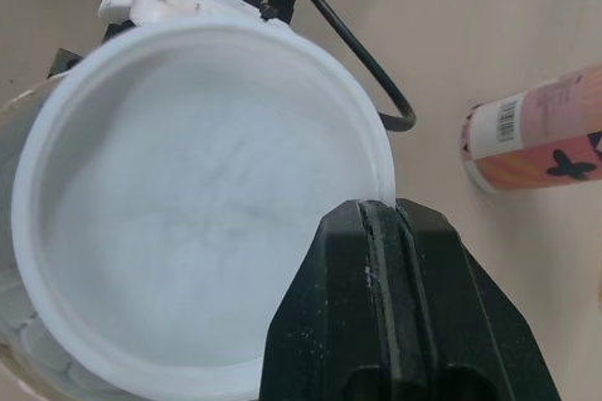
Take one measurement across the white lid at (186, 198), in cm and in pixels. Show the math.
Real size ≈ 7.2 cm
Endpoints: (74, 356), (301, 38)
Apparent size = sqrt((301 - 74)^2 + (356 - 38)^2) = 391 px
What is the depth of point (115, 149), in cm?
9.9
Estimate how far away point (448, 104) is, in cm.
34.1
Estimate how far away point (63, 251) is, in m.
0.092
